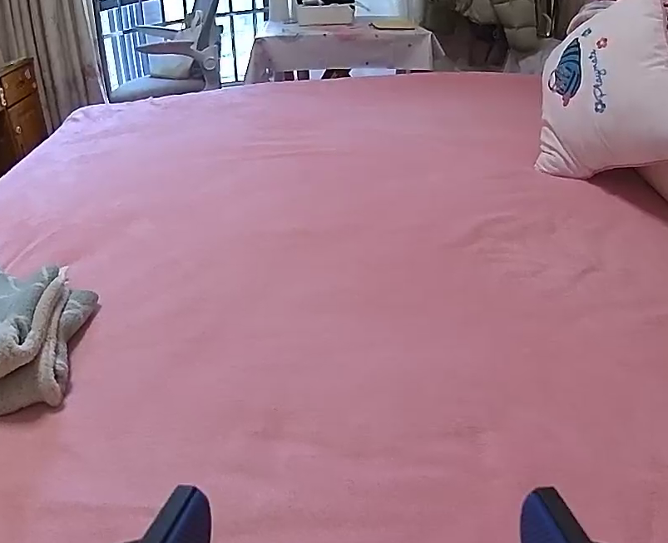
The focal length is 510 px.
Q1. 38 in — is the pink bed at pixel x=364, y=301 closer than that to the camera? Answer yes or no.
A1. Yes.

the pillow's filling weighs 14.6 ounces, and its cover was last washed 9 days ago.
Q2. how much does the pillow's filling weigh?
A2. 14.6 ounces

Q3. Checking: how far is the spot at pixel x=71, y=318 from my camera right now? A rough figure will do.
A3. 22 in, roughly.

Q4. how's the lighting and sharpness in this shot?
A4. it's lit by soft daylight and fairly clear, though a bit soft in detail.

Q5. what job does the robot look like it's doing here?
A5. probably tidying or folding fabric items

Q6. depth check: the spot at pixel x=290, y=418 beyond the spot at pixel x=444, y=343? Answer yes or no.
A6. No.

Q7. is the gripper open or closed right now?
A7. wide open

